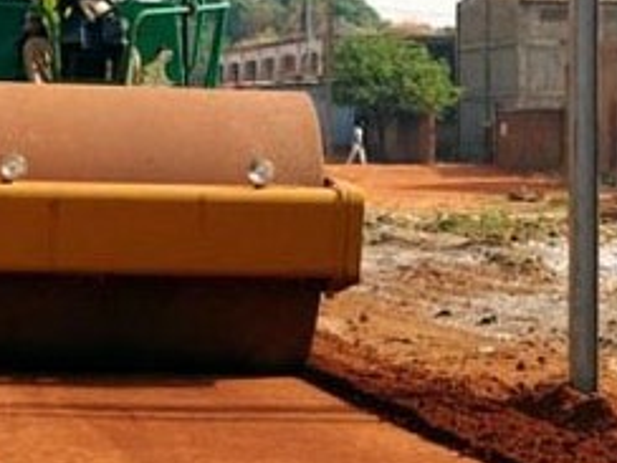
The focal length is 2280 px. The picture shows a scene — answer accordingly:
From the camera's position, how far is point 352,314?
18255 mm

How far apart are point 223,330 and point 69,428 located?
6.82ft

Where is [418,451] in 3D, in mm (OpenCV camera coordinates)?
(474, 948, 9822)

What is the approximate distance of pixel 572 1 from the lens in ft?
37.7

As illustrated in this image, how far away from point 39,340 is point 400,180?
4357 centimetres

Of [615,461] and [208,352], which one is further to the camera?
[208,352]

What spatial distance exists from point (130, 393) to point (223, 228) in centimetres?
96

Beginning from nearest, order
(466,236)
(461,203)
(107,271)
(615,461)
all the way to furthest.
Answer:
(615,461) < (107,271) < (466,236) < (461,203)

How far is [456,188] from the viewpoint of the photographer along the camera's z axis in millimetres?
50869

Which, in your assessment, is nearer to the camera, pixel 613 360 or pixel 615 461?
pixel 615 461

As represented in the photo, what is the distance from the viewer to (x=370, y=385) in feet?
38.9

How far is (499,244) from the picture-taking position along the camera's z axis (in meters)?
27.1

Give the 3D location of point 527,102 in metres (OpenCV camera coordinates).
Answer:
(6.98, -4.12, 72.56)

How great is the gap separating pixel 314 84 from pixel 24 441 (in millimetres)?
67955

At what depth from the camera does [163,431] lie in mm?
10292

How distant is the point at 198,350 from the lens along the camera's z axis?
12.4 m

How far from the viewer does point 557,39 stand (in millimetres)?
72632

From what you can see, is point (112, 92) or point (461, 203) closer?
point (112, 92)

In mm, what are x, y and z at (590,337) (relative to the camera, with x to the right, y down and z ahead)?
(1417, 534, 11429)

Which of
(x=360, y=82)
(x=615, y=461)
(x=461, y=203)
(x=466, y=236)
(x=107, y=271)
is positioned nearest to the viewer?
(x=615, y=461)

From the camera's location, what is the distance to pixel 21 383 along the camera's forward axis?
39.4 feet

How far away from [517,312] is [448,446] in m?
8.54

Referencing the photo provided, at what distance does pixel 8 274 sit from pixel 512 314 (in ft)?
24.4
